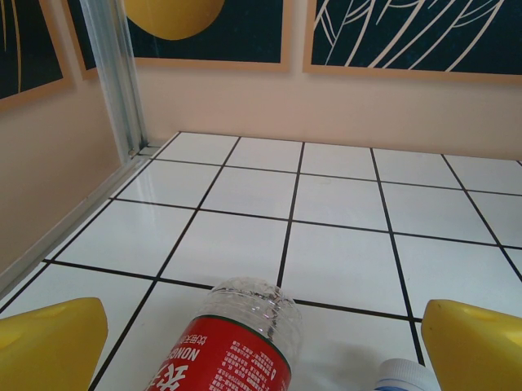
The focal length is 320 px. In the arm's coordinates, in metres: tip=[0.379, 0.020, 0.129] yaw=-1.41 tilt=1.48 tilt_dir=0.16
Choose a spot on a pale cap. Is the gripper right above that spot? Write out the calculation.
Pale cap: at (404, 376)
Going straight down, the gripper lands: below the image
Offset right in the image ~ 0.074 m
Offset up in the image ~ 0.030 m
Image right, in the arm's axes = (cos(yaw), sin(yaw)) = (cos(-1.41), sin(-1.41)) = (0.160, -0.987)
Image up, in the arm's axes = (-sin(yaw), cos(yaw)) = (0.987, 0.160)
Move = offset right * image right + offset up * image up = 0.074 * (0.160, -0.987) + 0.030 * (0.987, 0.160) = (0.041, -0.068) m
Target = tip + move = (0.379, 0.020) + (0.041, -0.068) = (0.420, -0.048) m
Length of the move = sqrt(0.041**2 + (-0.068)**2) = 0.079 m
Lined up (within 0.02 m)? 0.079 >= 0.02, so no
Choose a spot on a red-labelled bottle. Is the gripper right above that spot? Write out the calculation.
Red-labelled bottle: at (236, 350)
Going straight down, the gripper lands: below the image
Offset right in the image ~ -0.011 m
Offset up in the image ~ 0.027 m
Image right, in the arm's axes = (cos(yaw), sin(yaw)) = (cos(-1.41), sin(-1.41)) = (0.160, -0.987)
Image up, in the arm's axes = (-sin(yaw), cos(yaw)) = (0.987, 0.160)
Move = offset right * image right + offset up * image up = -0.011 * (0.160, -0.987) + 0.027 * (0.987, 0.160) = (0.025, 0.015) m
Target = tip + move = (0.379, 0.020) + (0.025, 0.015) = (0.404, 0.035) m
Length of the move = sqrt(0.025**2 + 0.015**2) = 0.029 m
Lined up (within 0.02 m)? 0.029 >= 0.02, so no
